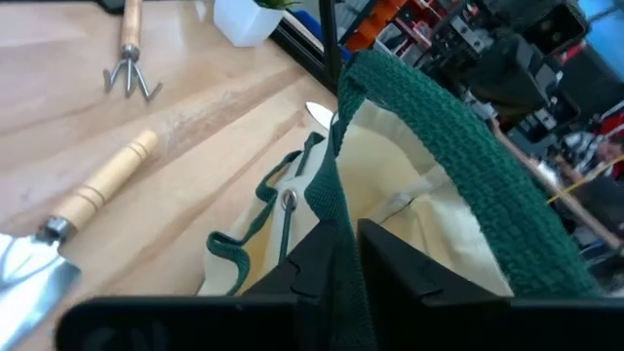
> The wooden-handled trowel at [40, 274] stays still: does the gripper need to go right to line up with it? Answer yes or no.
no
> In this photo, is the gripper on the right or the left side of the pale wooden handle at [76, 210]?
right
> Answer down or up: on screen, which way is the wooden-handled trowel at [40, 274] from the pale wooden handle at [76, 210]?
down
